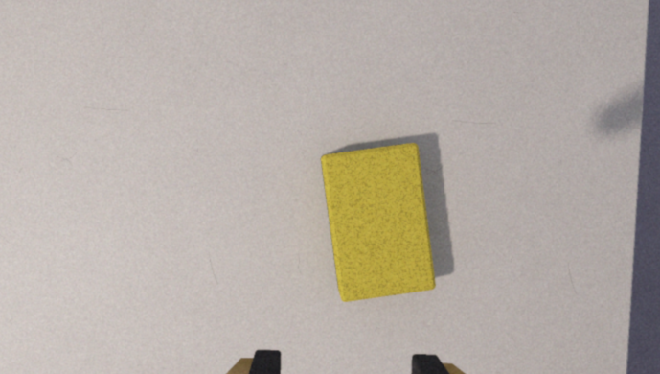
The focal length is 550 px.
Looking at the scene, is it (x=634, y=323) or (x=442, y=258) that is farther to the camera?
(x=634, y=323)

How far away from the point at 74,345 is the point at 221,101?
0.186 m

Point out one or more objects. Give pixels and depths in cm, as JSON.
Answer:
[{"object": "sponge", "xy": [378, 222], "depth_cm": 33.7}]

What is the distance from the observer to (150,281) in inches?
14.05

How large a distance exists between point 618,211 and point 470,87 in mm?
129

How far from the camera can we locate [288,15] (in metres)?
0.351

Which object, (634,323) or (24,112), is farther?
(634,323)

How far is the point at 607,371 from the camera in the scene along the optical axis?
37.8 cm

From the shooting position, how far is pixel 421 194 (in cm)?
33.8

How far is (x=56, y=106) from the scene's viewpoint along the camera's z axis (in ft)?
1.137

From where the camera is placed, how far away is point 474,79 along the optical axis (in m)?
0.361

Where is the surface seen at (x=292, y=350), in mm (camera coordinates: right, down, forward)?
(-25, 108, 365)

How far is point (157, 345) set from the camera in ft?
1.180

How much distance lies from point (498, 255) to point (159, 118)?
0.239m

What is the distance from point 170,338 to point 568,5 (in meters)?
0.339

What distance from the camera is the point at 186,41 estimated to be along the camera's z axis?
0.349 meters

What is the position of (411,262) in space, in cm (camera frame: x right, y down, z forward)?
(5.0, 4.6, 34.0)

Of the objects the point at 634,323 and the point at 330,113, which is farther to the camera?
the point at 634,323
